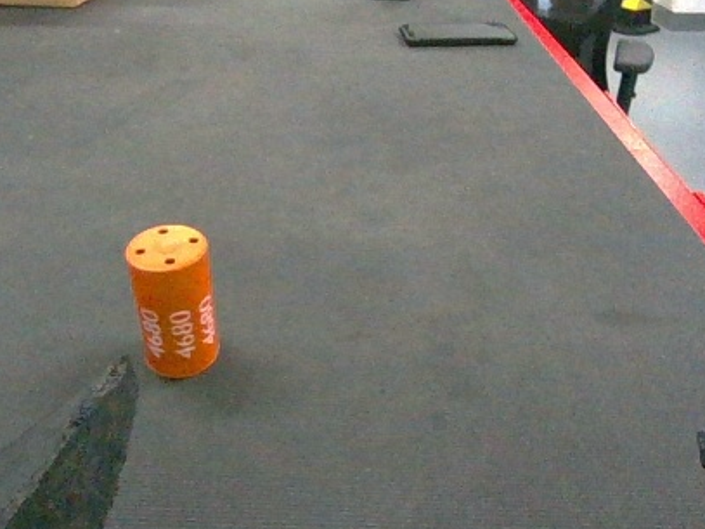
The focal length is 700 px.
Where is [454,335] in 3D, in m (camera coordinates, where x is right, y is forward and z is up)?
(0.066, 0.456, -0.046)

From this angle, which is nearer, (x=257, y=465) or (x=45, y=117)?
(x=257, y=465)

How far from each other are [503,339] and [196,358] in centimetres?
19.4

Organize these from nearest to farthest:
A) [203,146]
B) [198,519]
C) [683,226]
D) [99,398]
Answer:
[99,398], [198,519], [683,226], [203,146]

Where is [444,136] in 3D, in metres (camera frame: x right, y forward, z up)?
(0.098, 0.745, 0.138)

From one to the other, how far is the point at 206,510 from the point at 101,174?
0.39 metres

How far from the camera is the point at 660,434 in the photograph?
0.39 meters

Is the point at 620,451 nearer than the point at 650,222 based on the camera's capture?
Yes

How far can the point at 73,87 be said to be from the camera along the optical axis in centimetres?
83.7

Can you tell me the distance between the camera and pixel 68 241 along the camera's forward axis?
1.764 ft

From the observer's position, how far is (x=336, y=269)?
51.6 cm

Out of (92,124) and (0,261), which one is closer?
(0,261)

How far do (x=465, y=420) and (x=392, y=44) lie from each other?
2.480 feet

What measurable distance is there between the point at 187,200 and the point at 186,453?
0.931 feet

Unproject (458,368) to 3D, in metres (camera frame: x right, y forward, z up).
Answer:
(0.064, 0.430, -0.063)

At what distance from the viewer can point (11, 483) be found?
75 mm

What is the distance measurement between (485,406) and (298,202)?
0.888 feet

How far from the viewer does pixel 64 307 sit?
46.8 centimetres

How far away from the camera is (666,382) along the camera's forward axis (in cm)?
42.7

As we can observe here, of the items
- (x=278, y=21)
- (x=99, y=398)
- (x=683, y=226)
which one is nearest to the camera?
(x=99, y=398)

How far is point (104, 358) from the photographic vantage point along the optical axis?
0.43m

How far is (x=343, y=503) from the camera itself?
350mm

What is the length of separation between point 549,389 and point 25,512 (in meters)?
0.38
